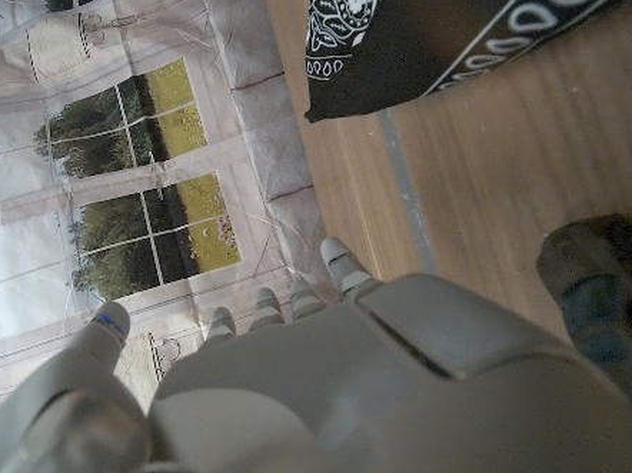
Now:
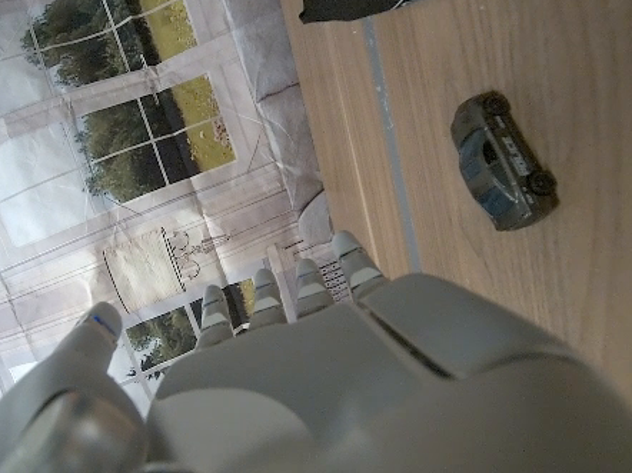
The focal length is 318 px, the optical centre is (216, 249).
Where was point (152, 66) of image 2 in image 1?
[159, 162]
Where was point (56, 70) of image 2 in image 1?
[62, 162]
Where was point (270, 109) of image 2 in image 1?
[282, 210]
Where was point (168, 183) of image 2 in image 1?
[162, 283]
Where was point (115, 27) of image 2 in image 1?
[127, 126]
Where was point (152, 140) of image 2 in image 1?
[150, 235]
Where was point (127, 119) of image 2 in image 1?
[127, 212]
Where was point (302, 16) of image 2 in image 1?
[308, 114]
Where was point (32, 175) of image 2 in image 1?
[17, 263]
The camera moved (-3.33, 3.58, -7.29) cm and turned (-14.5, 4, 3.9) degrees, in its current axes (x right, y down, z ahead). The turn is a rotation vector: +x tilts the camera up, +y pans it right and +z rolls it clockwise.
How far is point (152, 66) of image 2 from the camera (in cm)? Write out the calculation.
Match in image 1: (159, 162)
Lens distortion: small, but non-square pixels can throw off triangulation
Depth ≈ 54.8 cm
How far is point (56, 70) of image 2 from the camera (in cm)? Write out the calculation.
Match in image 1: (62, 162)
Lens distortion: small, but non-square pixels can throw off triangulation
Depth ≈ 52.9 cm
